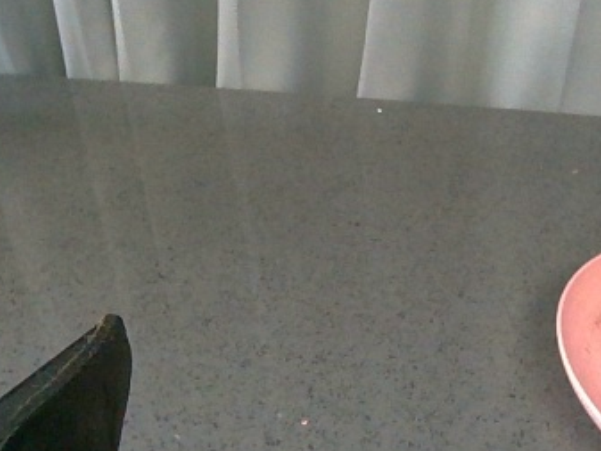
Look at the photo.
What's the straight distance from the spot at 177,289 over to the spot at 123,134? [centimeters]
25.0 centimeters
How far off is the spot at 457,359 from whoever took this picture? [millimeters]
428 millimeters
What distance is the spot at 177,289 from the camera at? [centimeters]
49.3 centimeters
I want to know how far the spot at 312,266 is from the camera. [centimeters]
50.8 centimeters
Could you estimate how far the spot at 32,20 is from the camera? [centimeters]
78.3 centimeters
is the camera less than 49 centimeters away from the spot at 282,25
No
